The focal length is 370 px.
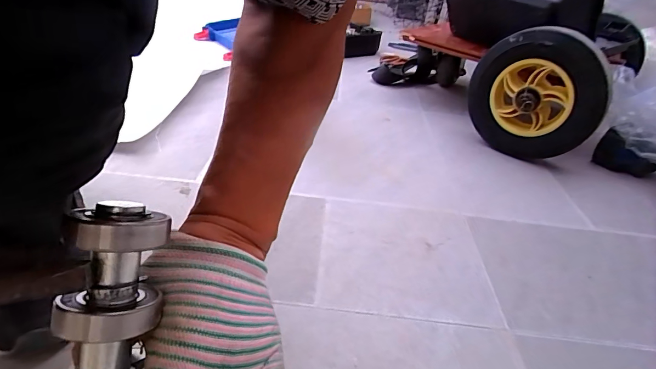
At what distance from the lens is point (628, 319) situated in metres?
0.41

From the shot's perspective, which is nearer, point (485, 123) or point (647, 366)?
point (647, 366)

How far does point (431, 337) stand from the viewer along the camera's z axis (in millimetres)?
371

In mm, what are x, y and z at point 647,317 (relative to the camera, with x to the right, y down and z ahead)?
(342, 142, 400)

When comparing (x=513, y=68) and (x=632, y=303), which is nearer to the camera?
(x=632, y=303)

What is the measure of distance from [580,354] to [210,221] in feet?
1.24

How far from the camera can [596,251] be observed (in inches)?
19.60

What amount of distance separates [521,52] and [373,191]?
35.5 centimetres

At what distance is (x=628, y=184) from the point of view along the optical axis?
60.9 cm

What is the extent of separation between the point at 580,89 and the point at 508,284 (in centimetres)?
34.3

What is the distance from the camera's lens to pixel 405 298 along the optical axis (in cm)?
40.8

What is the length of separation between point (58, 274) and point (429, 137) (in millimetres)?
687

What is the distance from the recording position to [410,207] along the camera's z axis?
55.4 cm

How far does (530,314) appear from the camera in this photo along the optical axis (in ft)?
1.34

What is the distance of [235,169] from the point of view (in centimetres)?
26.3

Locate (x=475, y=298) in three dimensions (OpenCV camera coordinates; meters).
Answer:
(0.167, 0.129, 0.422)

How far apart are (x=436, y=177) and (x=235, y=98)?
0.43 meters

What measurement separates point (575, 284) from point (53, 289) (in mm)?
519

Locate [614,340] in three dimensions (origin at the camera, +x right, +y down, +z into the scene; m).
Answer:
(0.295, 0.160, 0.385)

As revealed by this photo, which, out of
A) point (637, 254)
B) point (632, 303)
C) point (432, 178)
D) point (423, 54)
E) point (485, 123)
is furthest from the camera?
point (423, 54)

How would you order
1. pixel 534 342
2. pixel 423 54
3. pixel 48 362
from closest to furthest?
1. pixel 48 362
2. pixel 534 342
3. pixel 423 54

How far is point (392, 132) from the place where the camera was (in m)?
0.78

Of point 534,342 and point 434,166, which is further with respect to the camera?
point 434,166
